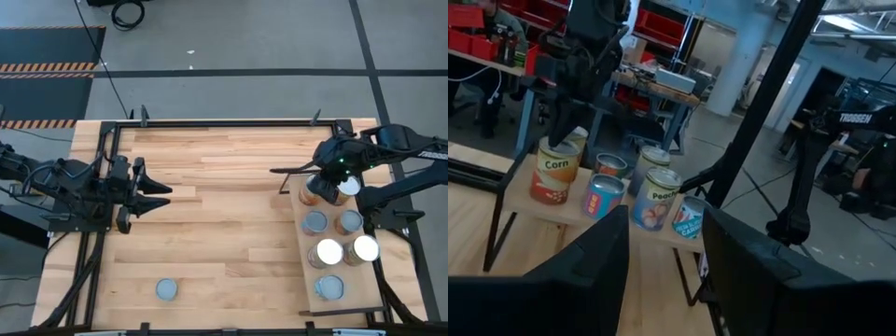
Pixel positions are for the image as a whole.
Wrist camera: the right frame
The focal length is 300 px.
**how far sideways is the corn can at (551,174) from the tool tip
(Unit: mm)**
164 mm to the left, more or less.

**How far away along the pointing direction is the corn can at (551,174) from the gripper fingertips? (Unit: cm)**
36.5 cm.

